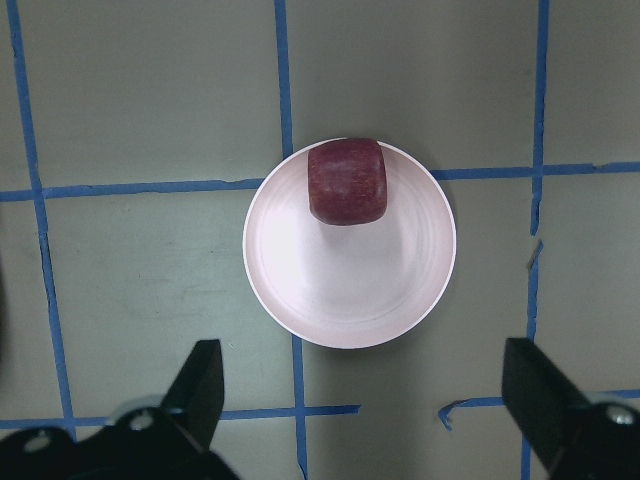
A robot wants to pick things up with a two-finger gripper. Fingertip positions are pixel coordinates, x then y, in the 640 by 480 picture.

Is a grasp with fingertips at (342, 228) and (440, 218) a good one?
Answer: No

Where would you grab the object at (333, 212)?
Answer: [[296, 184], [395, 180]]

